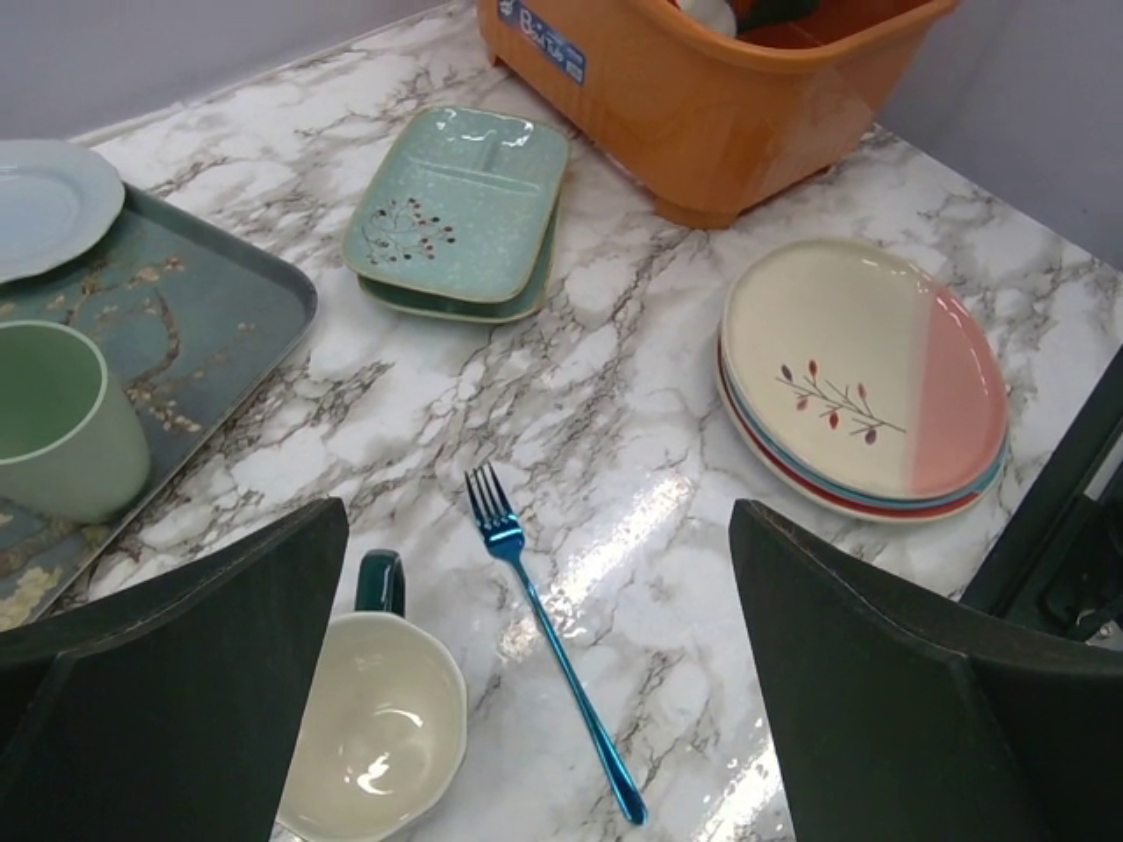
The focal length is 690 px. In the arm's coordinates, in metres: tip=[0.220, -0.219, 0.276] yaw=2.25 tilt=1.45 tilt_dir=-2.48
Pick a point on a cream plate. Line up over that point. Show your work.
Cream plate: pixel (864, 367)
Going straight down, the gripper lands at: (502, 730)
Offset right in the picture ≈ 0.238 m
Offset up in the picture ≈ 0.228 m
Picture right, in the arm's axes = (cos(yaw), sin(yaw)) = (cos(2.25), sin(2.25)) = (-0.628, 0.778)
Picture up, in the arm's axes = (-sin(yaw), cos(yaw)) = (-0.778, -0.628)
Move = offset right × picture right + offset up × picture up = 0.238 × (-0.628, 0.778) + 0.228 × (-0.778, -0.628) = (-0.327, 0.042) m
Goal = tip + move = (0.220, -0.219) + (-0.327, 0.042) = (-0.107, -0.177) m
Distance to move = √((-0.327)² + 0.042²) = 0.330 m
Already lined up (within 0.02 m)? 0.330 ≥ 0.02, so no
